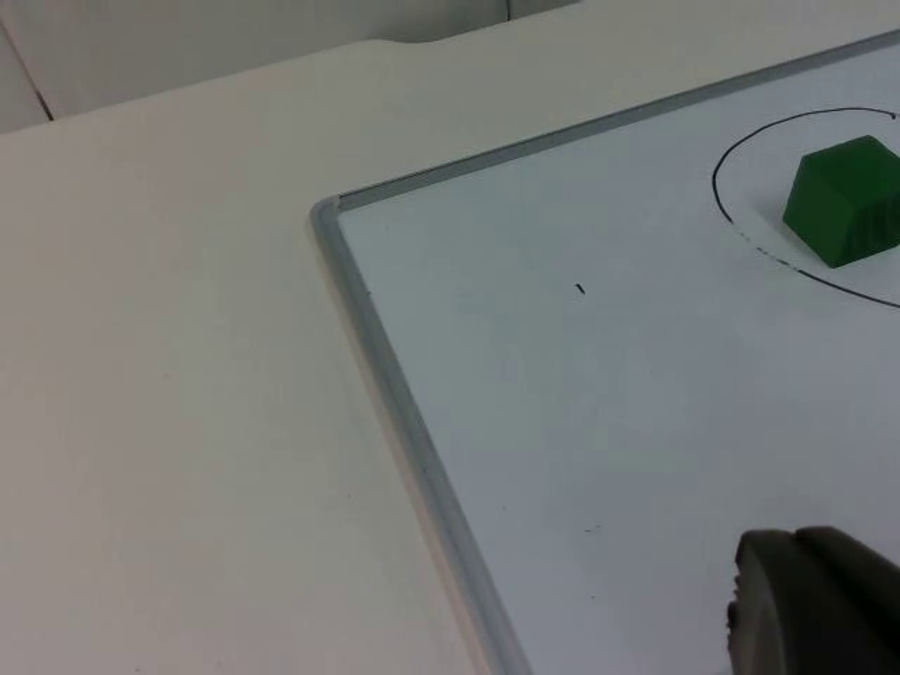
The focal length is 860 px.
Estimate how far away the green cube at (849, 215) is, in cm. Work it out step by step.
Real size: about 6.8 cm
Opposite edges: (827, 148), (864, 257)
Apparent size = sqrt((864 - 827)^2 + (257 - 148)^2) = 115 px
Depth = focal length * real size / apparent size = 860 * 6.8 / 115 = 50.9 cm
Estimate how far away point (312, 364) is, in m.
0.504
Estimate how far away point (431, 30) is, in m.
0.777
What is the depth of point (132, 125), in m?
0.685
